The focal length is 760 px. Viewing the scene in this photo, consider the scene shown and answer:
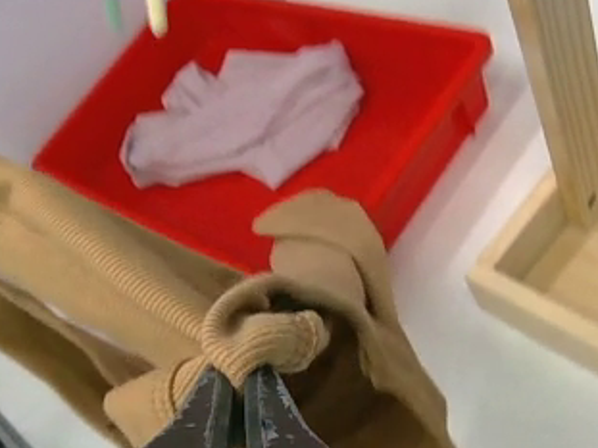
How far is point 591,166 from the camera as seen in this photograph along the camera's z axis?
1.826 ft

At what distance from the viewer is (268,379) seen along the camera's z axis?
12.6cm

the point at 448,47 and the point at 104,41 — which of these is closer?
the point at 448,47

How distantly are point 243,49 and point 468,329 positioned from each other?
464 millimetres

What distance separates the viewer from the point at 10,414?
0.75 m

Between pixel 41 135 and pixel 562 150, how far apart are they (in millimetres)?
589

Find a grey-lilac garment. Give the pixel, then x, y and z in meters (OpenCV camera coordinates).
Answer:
(243, 120), at (-0.060, -0.109, 0.803)

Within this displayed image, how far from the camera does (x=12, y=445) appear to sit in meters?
0.72

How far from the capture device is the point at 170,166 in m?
0.83

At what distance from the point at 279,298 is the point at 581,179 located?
1.495 feet

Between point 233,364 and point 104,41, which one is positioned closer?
point 233,364

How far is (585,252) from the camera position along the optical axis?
1.910ft

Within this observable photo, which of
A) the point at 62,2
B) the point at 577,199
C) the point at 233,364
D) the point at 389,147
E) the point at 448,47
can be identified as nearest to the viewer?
the point at 233,364

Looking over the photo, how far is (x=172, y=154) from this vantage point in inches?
32.72

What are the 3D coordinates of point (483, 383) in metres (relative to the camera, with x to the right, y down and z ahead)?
(0.136, 0.119, 0.560)

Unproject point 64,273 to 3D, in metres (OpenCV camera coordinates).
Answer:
(-0.061, 0.013, 0.194)

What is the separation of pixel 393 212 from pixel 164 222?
282mm

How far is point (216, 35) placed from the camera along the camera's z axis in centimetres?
91.6
